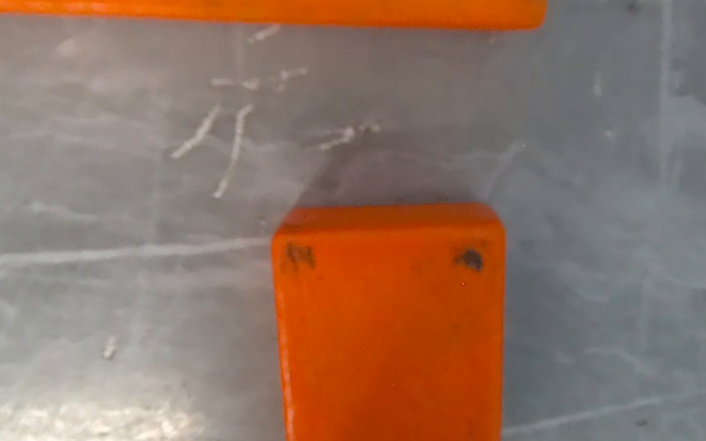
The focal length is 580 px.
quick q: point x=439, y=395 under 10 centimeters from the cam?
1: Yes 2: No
1
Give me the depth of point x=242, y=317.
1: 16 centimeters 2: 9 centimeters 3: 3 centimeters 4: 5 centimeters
2
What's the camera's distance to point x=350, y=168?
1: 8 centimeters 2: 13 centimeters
1
